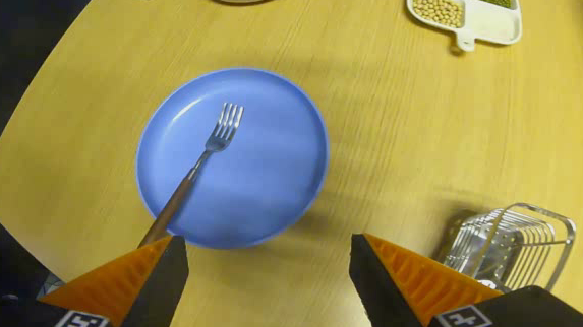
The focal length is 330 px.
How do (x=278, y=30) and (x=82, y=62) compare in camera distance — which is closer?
(x=278, y=30)

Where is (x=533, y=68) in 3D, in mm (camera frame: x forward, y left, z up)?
(309, -296, 116)

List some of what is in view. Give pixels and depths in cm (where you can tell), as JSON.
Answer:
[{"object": "fork", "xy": [224, 131], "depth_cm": 34.2}, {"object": "blue plate", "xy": [273, 184], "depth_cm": 31.6}, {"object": "wire cutlery holder", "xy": [512, 245]}]

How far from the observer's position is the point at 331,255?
294 mm

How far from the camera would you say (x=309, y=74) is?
358 mm

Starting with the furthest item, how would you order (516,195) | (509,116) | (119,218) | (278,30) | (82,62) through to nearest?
(82,62), (278,30), (119,218), (509,116), (516,195)

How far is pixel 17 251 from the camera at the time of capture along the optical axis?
0.873m

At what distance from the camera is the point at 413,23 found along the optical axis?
0.359m

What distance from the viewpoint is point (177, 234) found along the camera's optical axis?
300mm

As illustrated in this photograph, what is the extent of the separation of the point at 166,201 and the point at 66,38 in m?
0.448

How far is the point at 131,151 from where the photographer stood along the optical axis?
364mm

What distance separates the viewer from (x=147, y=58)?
1.352 ft

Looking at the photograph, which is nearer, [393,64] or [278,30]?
[393,64]

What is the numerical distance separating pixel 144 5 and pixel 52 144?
302 millimetres

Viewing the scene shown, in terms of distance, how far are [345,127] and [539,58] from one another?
27.7 centimetres

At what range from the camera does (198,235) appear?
12.05 inches

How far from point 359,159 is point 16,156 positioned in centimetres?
50.5

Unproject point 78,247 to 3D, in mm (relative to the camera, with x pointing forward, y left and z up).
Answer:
(337, 253, -128)
